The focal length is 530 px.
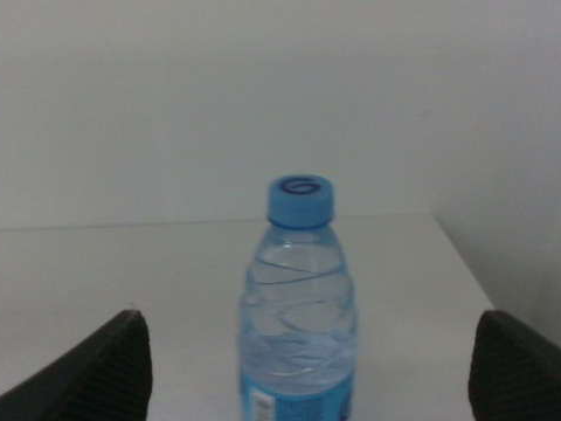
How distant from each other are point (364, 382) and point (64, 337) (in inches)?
8.96

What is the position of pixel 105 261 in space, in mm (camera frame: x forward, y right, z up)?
(504, -167, -49)

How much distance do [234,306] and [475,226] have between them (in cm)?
29.5

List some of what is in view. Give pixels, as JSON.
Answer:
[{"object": "bottle", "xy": [299, 306]}]

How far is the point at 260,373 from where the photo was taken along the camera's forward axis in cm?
27.7

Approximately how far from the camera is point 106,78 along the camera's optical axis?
47.9 cm

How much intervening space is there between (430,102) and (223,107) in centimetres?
19.9

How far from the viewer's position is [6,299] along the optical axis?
44.9 centimetres

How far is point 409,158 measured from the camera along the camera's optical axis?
538 mm

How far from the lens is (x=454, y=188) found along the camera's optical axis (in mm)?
558

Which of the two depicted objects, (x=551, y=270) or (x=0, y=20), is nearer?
(x=0, y=20)

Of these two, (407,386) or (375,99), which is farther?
(375,99)

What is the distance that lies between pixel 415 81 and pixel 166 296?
30.3 cm

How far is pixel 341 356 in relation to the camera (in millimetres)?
277

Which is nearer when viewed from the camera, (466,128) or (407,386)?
(407,386)

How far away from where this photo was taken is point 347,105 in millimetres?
508

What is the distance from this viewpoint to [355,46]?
483 mm

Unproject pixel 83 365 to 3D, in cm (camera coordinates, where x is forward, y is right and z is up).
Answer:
(8.9, -3.3, -2.6)
